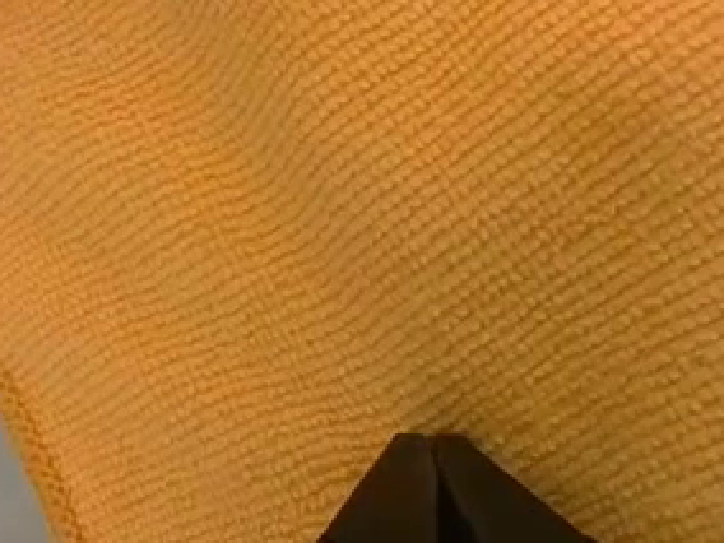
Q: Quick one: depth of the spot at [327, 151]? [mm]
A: ~115 mm.
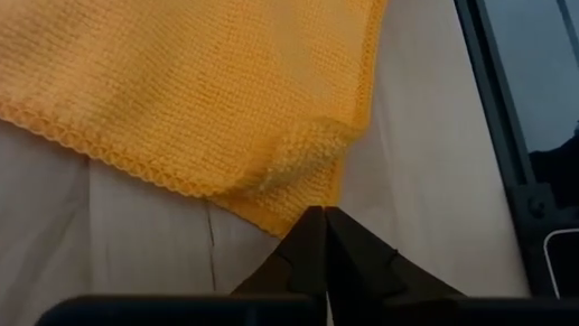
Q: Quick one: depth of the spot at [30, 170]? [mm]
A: ~89 mm.
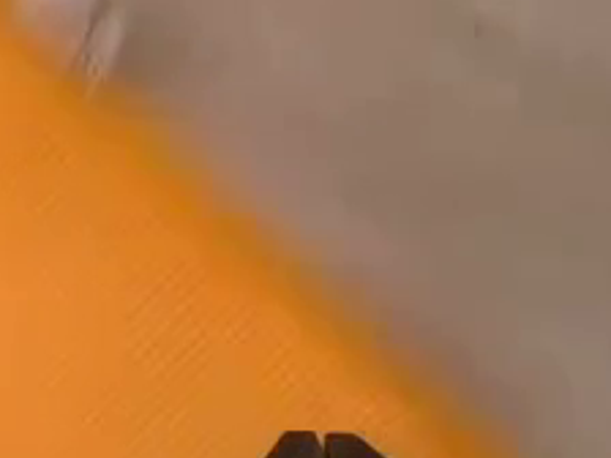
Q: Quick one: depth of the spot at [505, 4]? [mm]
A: ~147 mm.
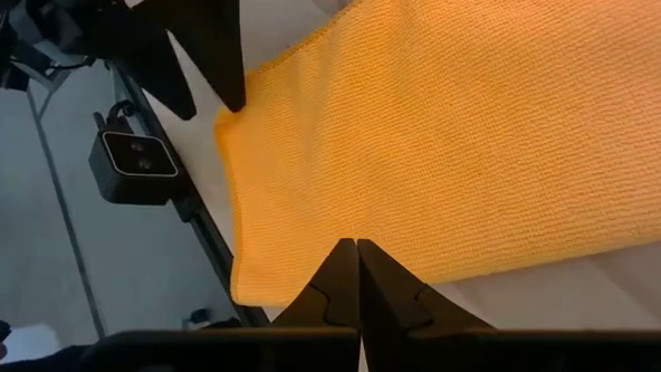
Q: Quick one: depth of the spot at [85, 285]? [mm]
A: ~1847 mm.
